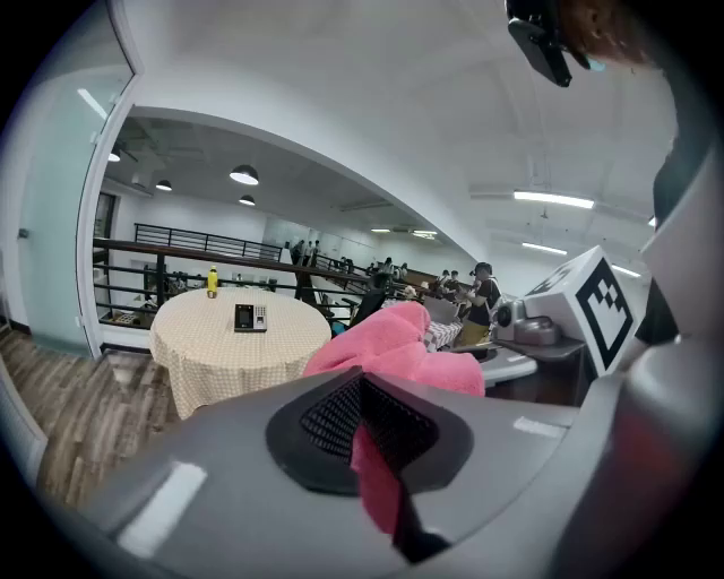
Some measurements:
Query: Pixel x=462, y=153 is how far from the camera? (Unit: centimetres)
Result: 248.8 cm
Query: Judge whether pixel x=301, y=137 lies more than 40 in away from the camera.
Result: Yes
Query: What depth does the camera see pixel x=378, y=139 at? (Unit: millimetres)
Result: 1913 mm
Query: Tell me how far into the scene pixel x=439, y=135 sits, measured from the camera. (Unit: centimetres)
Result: 229.3 cm
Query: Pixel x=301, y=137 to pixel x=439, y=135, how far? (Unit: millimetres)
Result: 2522 mm
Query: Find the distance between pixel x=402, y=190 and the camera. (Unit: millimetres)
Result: 2349 mm
